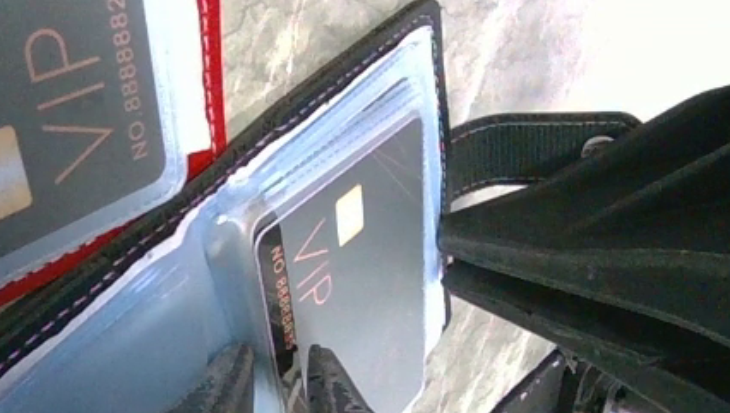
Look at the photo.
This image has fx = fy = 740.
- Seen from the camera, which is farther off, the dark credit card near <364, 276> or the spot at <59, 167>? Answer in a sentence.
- Measured from the camera, the farther of the dark credit card near <364, 276> and the spot at <59, 167> is the dark credit card near <364, 276>.
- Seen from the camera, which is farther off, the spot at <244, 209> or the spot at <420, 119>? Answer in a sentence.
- Measured from the camera, the farther of the spot at <244, 209> and the spot at <420, 119> is the spot at <420, 119>.
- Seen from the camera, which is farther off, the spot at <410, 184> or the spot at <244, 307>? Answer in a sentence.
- Measured from the camera, the farther of the spot at <410, 184> and the spot at <244, 307> is the spot at <410, 184>.
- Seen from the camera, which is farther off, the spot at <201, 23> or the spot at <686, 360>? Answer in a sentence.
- Measured from the camera, the farther of the spot at <201, 23> and the spot at <686, 360> is the spot at <686, 360>.
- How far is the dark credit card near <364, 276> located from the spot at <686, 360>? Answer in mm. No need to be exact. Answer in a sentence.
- The distance of the dark credit card near <364, 276> from the spot at <686, 360> is about 69 mm.
